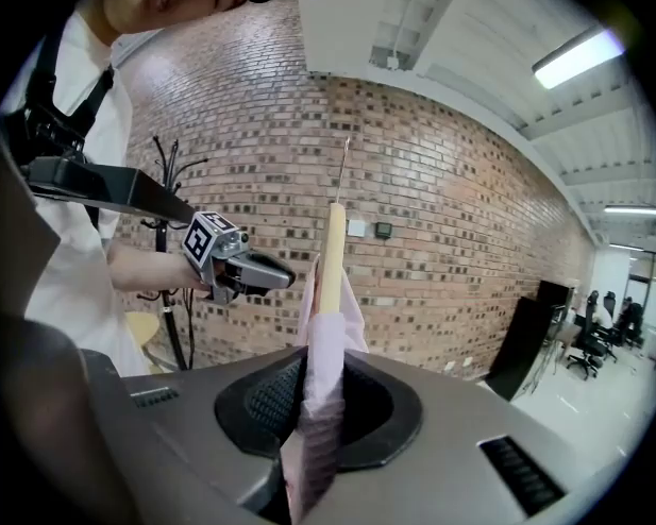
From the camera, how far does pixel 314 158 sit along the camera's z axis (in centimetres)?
92.6

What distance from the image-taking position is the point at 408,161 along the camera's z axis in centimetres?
94.2

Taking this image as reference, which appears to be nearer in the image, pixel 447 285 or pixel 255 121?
pixel 255 121

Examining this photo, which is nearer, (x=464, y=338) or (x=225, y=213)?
(x=225, y=213)

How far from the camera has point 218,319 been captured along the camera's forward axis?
3.505ft

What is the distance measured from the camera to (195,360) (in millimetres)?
1137

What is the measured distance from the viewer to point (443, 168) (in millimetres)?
948

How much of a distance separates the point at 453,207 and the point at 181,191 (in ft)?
6.776

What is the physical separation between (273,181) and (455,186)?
131.9cm

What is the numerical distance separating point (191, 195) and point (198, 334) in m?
1.136

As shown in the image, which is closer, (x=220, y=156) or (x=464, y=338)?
(x=220, y=156)

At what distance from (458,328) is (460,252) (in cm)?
69.1

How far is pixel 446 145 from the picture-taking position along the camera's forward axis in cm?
91.5

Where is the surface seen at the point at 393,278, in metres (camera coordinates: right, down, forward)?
(0.450, 0.113, 1.053)

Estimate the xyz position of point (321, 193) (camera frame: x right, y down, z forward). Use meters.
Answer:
(-0.040, -0.434, 0.969)

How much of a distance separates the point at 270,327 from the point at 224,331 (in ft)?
1.313

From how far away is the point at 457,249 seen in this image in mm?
1035

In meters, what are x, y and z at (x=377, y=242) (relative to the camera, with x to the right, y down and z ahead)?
(0.325, -0.128, 1.018)

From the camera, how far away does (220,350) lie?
43.90 inches

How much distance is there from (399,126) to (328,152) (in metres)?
0.572

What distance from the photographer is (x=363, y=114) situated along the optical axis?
873mm
